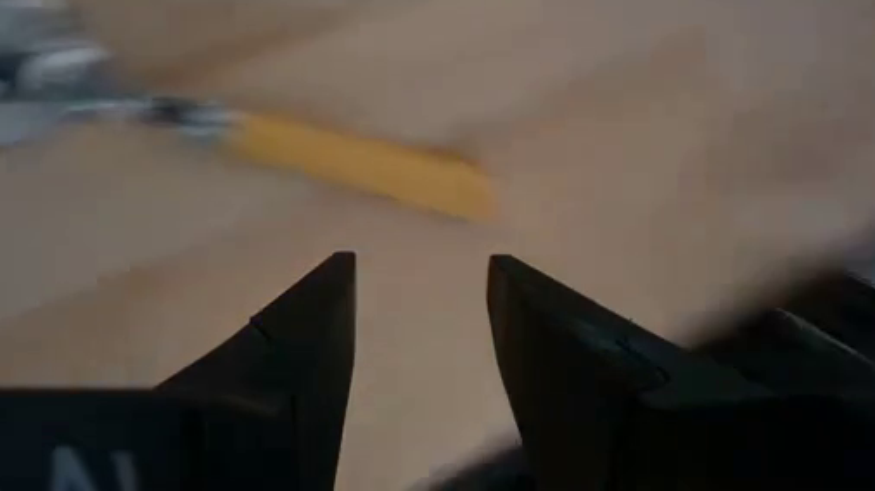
- true width of the handle at (426, 178): 17 millimeters
